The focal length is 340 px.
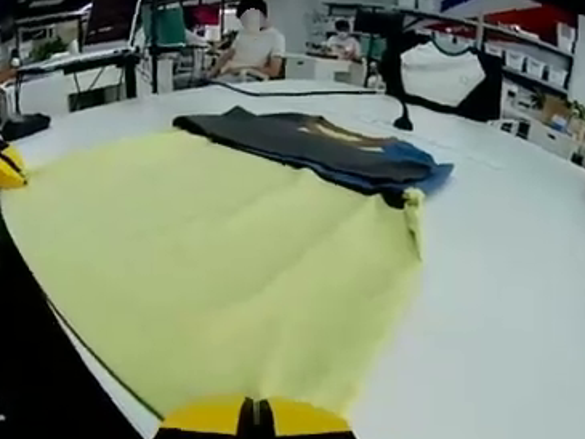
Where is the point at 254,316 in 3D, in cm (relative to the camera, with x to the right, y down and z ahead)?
(-1.8, 4.6, 15.7)

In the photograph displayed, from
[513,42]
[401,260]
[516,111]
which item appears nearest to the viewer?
[401,260]

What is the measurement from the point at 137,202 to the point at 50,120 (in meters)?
0.414

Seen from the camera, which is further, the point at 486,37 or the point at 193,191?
the point at 486,37

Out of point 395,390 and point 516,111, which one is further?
point 516,111

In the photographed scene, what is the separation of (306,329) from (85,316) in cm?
10.9

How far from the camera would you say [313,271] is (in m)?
0.193

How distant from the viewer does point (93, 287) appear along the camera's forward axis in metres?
0.157

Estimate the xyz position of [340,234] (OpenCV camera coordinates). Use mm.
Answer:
(33, 10, 230)

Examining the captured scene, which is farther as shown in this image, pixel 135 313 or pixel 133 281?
pixel 133 281

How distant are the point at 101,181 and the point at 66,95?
6.652 ft

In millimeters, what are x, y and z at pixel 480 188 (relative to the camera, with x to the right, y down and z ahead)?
(234, -42, 374)

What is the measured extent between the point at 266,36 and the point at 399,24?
6.359 ft

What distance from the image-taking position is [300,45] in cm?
570.2

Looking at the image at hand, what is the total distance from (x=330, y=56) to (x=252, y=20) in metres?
2.095

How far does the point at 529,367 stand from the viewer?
0.141 metres

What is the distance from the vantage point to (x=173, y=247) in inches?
7.84

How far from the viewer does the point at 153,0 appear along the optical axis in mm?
1608

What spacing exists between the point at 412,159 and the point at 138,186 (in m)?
0.310

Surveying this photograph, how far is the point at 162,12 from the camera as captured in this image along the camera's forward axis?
1664mm

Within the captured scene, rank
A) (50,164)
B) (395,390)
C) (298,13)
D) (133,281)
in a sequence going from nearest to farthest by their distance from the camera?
(395,390) < (133,281) < (50,164) < (298,13)

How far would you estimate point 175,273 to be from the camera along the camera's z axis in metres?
0.178

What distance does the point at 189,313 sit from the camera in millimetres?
153
